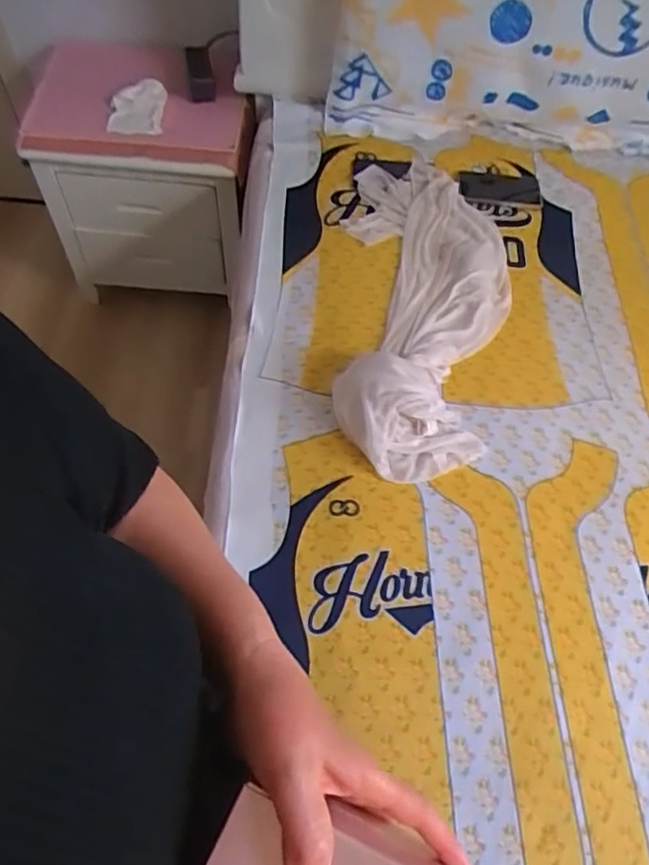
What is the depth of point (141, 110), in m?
1.277
